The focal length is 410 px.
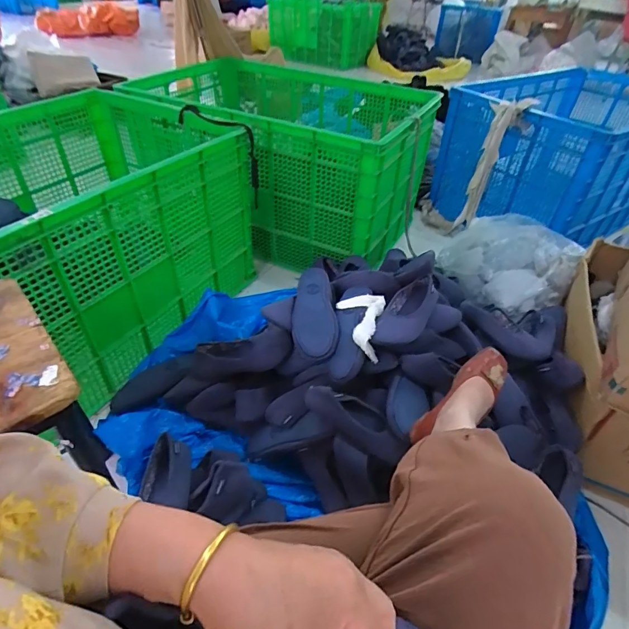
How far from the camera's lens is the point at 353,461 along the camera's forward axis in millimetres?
837

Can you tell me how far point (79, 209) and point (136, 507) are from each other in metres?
0.743

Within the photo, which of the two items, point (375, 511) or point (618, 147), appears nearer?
point (375, 511)

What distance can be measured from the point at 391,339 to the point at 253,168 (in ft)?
2.457

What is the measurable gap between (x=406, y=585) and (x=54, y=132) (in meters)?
1.667

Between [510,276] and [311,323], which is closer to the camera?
[311,323]

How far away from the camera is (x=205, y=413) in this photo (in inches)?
40.16

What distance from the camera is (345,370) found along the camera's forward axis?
876 millimetres

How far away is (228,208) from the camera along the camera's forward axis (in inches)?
49.72

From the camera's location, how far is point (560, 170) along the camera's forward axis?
153.7cm

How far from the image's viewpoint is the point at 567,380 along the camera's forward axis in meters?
0.951

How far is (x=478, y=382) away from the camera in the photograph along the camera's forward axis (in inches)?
29.63

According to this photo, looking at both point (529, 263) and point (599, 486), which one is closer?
point (599, 486)

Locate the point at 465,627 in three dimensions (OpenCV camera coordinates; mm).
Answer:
(103, 214, 279)

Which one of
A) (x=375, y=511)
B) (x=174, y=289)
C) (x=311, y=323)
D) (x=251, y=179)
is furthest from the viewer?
(x=251, y=179)

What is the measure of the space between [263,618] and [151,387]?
95.6 centimetres

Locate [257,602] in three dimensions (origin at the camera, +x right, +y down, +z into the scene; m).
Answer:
(-0.030, 0.151, 0.215)

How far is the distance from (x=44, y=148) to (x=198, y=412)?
1.019m

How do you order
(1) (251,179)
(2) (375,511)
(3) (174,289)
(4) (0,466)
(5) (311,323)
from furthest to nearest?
(1) (251,179), (3) (174,289), (5) (311,323), (2) (375,511), (4) (0,466)

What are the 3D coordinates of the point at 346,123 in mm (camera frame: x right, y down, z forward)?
(173, -1043, 2233)

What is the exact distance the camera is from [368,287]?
3.315 ft

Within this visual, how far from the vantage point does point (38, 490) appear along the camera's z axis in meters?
0.257

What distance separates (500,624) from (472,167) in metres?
2.061
